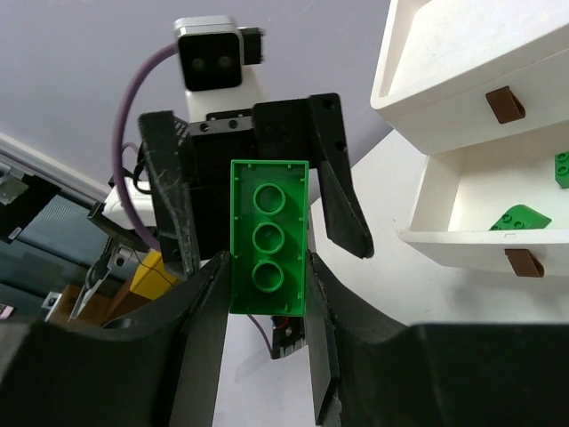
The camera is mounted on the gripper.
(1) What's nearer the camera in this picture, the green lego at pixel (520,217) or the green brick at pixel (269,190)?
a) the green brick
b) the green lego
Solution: a) the green brick
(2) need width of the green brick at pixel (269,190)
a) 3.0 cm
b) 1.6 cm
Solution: a) 3.0 cm
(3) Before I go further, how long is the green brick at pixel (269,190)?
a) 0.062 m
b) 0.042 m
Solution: a) 0.062 m
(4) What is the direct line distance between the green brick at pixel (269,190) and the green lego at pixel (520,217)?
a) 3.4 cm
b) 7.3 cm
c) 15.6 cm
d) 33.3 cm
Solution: d) 33.3 cm
